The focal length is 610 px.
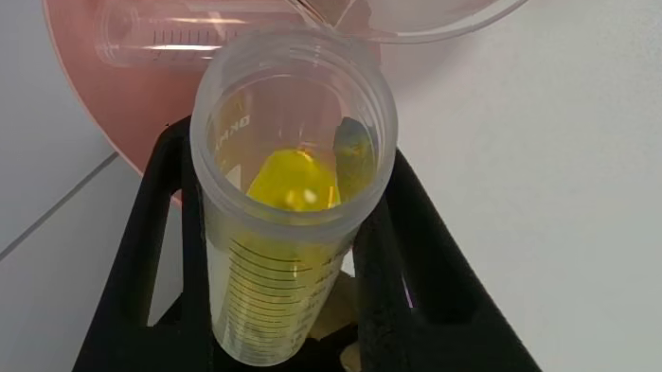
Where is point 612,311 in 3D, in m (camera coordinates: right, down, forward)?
(0.128, 0.058, 0.312)

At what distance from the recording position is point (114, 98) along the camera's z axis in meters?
0.282

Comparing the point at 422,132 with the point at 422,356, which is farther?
the point at 422,132

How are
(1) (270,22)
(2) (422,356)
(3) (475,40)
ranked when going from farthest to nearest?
(1) (270,22) > (3) (475,40) > (2) (422,356)

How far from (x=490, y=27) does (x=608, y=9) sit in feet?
0.132

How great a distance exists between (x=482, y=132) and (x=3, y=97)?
0.255m

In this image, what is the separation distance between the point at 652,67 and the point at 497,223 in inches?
4.14

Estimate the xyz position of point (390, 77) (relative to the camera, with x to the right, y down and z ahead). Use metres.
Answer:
(0.026, -0.049, 0.281)

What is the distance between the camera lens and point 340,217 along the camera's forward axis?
100 mm

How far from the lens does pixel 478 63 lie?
258 millimetres

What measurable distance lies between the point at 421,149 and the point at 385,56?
2.02 inches

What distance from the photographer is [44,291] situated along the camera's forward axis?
44.2cm

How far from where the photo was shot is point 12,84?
0.324 metres

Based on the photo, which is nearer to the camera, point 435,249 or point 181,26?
point 435,249

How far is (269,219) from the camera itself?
9.9 cm

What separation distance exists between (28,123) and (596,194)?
0.996ft

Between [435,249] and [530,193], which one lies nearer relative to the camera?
[435,249]

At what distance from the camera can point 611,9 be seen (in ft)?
0.723

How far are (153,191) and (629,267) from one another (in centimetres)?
24.5

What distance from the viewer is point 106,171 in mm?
452

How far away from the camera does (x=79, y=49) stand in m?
0.263

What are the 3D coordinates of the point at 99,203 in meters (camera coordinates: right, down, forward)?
(-0.183, 0.014, 0.463)

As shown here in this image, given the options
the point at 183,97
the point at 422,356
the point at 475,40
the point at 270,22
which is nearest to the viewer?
the point at 422,356
